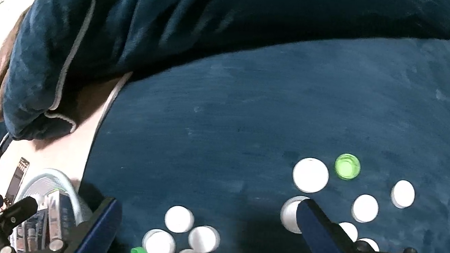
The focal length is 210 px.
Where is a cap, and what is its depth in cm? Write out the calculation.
Pixel: (179, 218)
Opposite edges: (179, 205), (179, 233)
Apparent size = 233 - 205 = 28 px
Physical size ≈ 3.2 cm
Depth = focal length * physical size / apparent size = 210 * 3.2 / 28 = 24.0 cm
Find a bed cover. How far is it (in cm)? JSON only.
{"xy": [244, 118], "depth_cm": 27.9}
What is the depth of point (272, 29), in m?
0.293
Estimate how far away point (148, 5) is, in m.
0.254
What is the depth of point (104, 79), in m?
0.421
